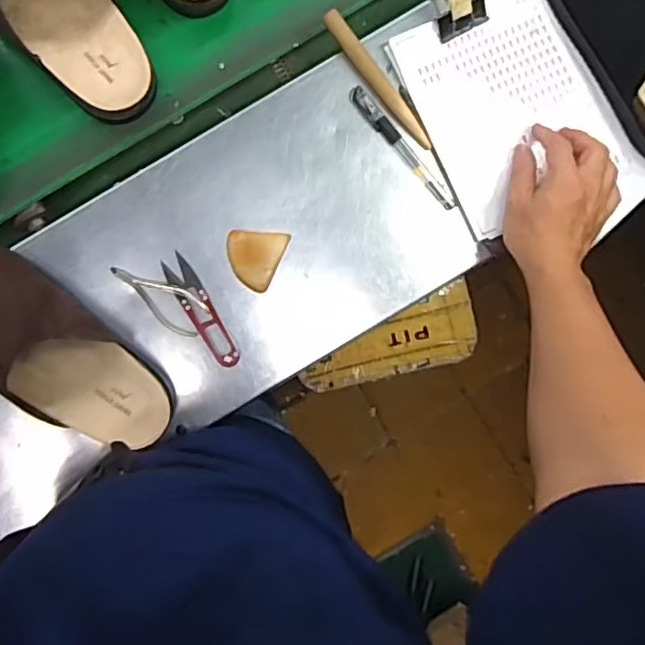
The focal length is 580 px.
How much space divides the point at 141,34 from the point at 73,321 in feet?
0.973

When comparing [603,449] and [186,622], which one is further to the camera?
[603,449]

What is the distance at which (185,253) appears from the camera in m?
0.549

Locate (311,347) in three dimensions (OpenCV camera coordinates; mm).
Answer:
(-15, 23, 580)

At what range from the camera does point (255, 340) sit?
1.858ft

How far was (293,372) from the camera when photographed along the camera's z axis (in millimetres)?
578

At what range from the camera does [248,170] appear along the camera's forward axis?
55.4 cm

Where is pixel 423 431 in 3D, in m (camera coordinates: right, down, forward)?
(0.214, 0.243, 1.434)

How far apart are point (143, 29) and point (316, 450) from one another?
1.017 meters

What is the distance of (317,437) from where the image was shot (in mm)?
1357

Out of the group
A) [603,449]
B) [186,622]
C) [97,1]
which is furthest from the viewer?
[97,1]

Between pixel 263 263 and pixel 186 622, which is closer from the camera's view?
pixel 186 622

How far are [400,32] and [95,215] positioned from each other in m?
0.346

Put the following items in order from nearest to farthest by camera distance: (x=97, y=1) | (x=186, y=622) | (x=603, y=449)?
(x=186, y=622) < (x=603, y=449) < (x=97, y=1)

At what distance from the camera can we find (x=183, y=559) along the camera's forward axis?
0.325 meters

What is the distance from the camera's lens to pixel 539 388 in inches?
18.36

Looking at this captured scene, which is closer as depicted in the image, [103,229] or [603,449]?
[603,449]

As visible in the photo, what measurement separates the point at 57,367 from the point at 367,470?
39.96 inches

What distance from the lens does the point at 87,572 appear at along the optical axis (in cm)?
32.7

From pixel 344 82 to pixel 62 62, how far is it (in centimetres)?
27.4

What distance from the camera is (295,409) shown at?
1.331 metres

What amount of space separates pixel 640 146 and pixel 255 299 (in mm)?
396

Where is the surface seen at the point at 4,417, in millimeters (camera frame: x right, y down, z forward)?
(-309, 93, 529)
